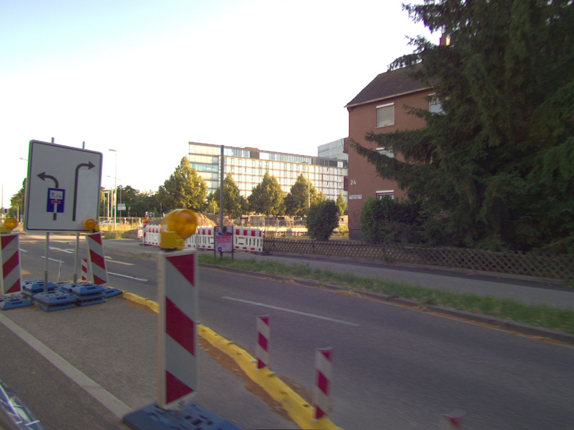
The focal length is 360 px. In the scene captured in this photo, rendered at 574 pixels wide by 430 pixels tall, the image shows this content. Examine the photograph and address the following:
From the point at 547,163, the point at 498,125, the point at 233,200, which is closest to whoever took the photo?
the point at 547,163

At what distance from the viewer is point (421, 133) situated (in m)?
13.4

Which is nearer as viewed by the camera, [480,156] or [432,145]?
[480,156]

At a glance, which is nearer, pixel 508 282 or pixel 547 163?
pixel 508 282

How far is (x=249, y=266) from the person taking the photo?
37.3 feet

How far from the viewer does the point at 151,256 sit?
14626 millimetres

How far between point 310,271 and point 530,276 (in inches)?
213

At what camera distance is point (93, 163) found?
709 cm

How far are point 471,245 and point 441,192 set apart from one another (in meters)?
2.40

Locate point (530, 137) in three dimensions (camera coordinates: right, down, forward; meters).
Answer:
(7.70, -2.37, 11.31)

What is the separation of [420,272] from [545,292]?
3.00 meters

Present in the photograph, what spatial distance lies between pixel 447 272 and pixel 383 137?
6189 mm

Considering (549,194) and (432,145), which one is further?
(432,145)

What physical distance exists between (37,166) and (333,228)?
1722 cm

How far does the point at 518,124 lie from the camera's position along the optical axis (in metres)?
11.0

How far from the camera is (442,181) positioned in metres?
11.2

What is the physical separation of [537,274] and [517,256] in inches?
21.1

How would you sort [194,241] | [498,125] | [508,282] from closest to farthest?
[508,282], [498,125], [194,241]

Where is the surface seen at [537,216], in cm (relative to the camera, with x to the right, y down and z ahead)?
(698, 4, 1000)

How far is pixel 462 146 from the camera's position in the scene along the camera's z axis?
11.9 metres

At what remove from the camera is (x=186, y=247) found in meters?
17.1

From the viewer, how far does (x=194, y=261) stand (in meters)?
12.7

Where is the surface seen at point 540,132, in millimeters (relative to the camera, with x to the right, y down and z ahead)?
(7482, -2375, 10556)
